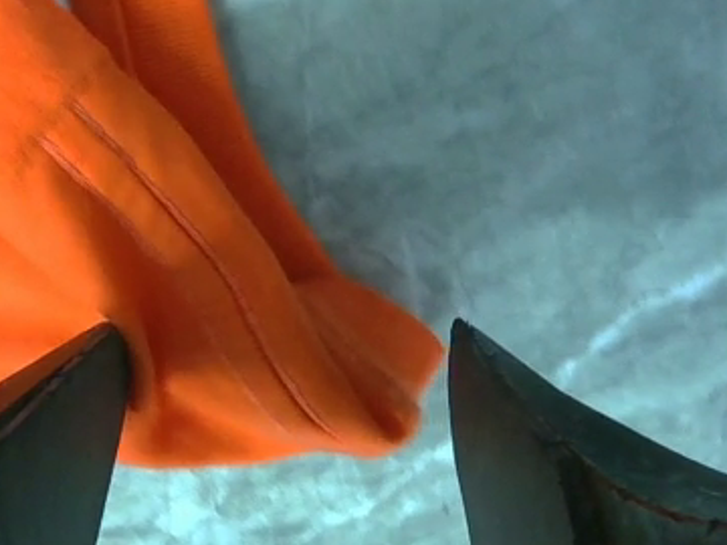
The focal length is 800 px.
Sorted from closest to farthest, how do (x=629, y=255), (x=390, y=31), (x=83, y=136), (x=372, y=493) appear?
(x=83, y=136) → (x=390, y=31) → (x=629, y=255) → (x=372, y=493)

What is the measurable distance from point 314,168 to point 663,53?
0.250ft

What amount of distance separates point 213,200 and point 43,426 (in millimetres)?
53

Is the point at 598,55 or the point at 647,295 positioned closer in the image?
the point at 598,55

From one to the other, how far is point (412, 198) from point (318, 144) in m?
0.024

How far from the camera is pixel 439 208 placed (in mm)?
176

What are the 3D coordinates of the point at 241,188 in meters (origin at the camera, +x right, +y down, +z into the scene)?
(-0.026, -0.017, 0.164)

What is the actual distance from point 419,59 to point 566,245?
0.181 ft

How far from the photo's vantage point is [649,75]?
16.8 cm

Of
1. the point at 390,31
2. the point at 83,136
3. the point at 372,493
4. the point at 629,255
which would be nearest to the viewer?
the point at 83,136

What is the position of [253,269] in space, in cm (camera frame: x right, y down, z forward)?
(-2.1, -0.1, 14.7)

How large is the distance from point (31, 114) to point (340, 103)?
0.203ft

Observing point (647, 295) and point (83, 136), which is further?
point (647, 295)

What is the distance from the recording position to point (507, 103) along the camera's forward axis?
168 millimetres

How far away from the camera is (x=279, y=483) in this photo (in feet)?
0.670

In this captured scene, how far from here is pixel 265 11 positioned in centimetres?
15.5

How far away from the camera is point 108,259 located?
142 mm

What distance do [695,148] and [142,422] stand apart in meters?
0.132

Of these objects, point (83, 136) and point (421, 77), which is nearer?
point (83, 136)

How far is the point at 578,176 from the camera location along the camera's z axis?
176mm

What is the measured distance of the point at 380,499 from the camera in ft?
0.687

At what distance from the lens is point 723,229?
0.185 meters

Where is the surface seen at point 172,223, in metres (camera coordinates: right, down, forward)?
(-0.034, -0.009, 0.140)
